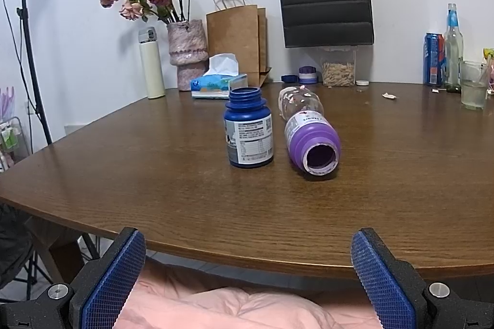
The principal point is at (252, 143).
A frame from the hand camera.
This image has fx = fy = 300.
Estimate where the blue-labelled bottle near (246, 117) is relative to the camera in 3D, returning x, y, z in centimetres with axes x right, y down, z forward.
(-0.3, -3.7, 36.4)
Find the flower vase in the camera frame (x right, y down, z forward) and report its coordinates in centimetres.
(-19.9, -34.1, 89.9)
